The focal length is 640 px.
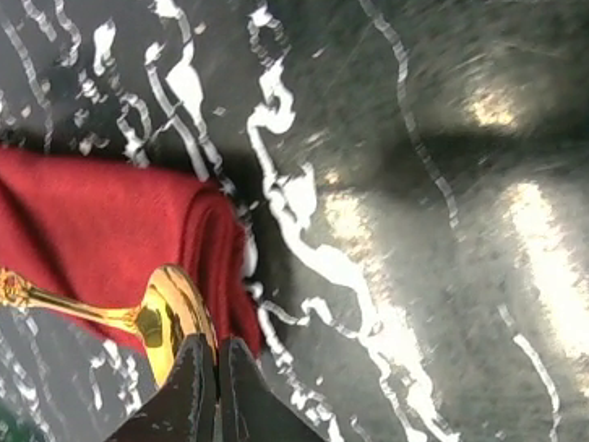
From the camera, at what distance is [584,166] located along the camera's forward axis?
0.547 feet

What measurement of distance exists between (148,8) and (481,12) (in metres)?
0.125

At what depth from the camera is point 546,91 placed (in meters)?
0.166

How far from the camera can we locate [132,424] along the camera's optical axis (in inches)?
3.47

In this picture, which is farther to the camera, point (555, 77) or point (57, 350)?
point (57, 350)

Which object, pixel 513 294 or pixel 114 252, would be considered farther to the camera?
pixel 114 252

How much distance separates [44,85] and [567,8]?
230 mm

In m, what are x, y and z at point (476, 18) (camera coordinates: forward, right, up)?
(0.170, 0.045, 0.051)

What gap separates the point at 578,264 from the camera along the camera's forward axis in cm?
17.6

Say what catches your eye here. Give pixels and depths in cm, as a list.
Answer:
- gold spoon (163, 314): 15.7 cm

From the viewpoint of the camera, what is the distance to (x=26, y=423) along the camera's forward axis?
479 mm

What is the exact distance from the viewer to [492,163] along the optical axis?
180 mm

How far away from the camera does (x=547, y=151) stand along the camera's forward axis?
17.1cm

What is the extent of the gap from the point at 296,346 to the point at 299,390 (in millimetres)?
22

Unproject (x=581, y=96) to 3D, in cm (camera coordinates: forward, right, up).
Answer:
(16.2, 6.8, 2.9)

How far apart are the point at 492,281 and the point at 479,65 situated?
2.43 inches

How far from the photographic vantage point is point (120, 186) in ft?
0.832

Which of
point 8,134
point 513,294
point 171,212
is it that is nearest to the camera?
point 513,294
